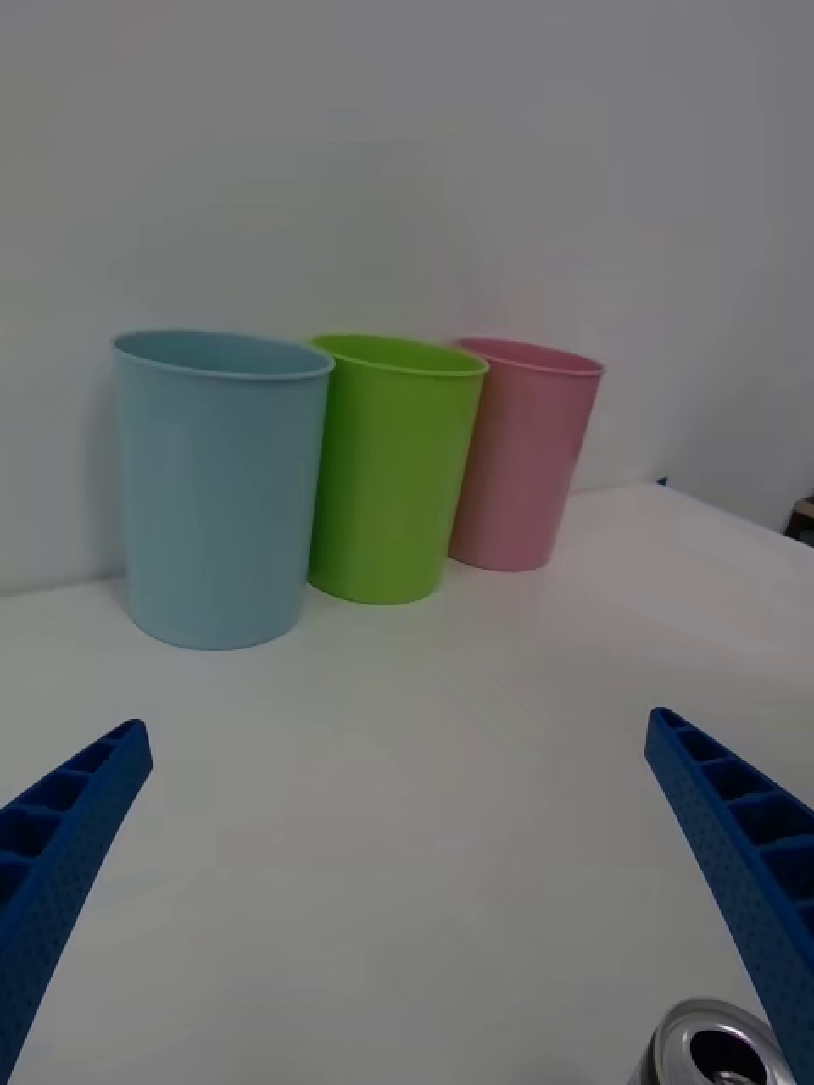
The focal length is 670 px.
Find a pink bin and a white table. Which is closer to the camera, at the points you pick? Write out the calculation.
Pink bin: at (523, 451), depth ≈ 67.1 cm
White table: at (423, 763), depth ≈ 45.4 cm
Compare the depths: 45.4 < 67.1
Answer: white table
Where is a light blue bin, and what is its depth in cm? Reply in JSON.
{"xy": [217, 489], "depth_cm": 47.3}
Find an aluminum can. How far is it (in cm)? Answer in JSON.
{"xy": [713, 1043], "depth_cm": 21.4}
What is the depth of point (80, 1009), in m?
0.287
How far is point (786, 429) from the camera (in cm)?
134.5
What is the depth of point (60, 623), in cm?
53.8
